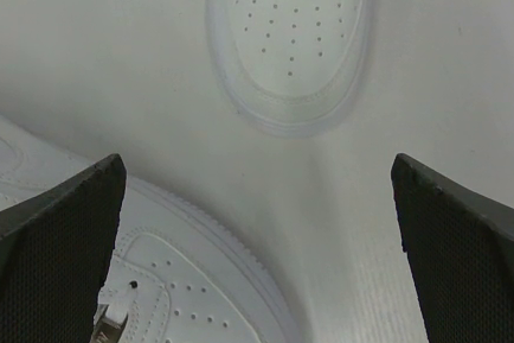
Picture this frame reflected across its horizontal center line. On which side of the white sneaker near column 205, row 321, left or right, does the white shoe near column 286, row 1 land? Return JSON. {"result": "right"}
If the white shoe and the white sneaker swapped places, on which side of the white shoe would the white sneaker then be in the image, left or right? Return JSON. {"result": "right"}
